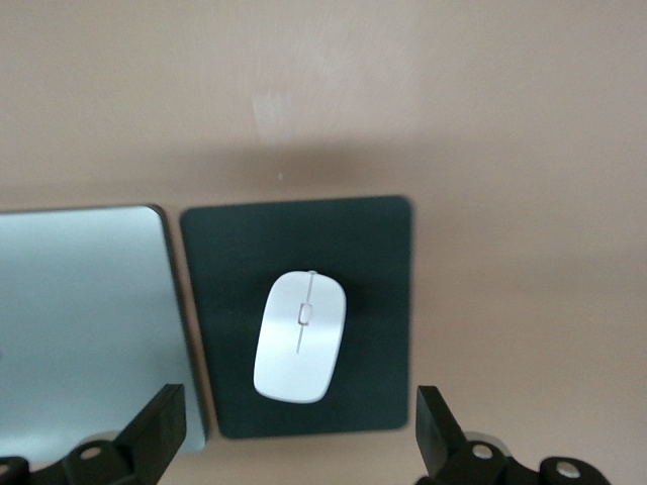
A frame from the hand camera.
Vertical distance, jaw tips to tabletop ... 130 millimetres
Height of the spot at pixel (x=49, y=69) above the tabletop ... 0 millimetres
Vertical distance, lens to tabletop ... 264 millimetres
